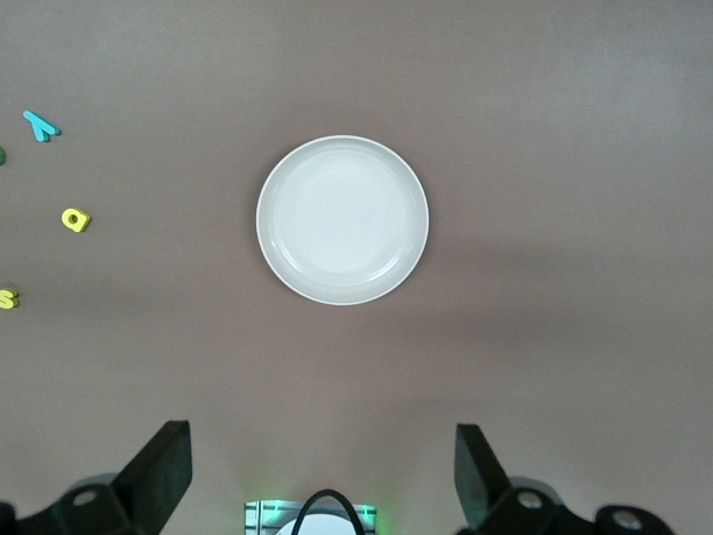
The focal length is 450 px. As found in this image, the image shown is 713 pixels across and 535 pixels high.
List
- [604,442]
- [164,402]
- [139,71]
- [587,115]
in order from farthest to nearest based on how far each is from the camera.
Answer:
[604,442], [164,402], [587,115], [139,71]

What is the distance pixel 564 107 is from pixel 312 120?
0.944 feet

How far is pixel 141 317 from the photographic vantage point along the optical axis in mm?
569

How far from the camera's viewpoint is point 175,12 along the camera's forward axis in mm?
469

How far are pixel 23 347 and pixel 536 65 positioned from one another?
28.08 inches

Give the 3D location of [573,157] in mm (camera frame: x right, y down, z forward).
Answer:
(257, -130, 530)

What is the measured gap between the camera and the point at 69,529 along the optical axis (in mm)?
96

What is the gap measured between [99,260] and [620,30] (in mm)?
655

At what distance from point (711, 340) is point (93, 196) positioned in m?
0.82

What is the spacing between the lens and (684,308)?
594 mm

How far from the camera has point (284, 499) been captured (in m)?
0.66

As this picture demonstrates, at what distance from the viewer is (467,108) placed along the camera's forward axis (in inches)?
20.06

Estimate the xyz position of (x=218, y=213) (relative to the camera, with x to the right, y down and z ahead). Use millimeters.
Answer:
(-164, -63, 534)

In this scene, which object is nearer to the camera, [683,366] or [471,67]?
[471,67]

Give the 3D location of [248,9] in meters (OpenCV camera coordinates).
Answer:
(-0.113, -0.270, 0.471)

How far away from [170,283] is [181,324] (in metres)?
0.06

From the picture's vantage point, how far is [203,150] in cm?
51.2

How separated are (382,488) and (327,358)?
0.762 ft

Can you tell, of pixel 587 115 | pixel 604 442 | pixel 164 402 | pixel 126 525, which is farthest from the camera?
pixel 604 442

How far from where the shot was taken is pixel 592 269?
1.878 feet

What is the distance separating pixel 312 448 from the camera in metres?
0.64

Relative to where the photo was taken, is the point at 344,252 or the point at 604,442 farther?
the point at 604,442

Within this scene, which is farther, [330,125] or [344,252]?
[344,252]
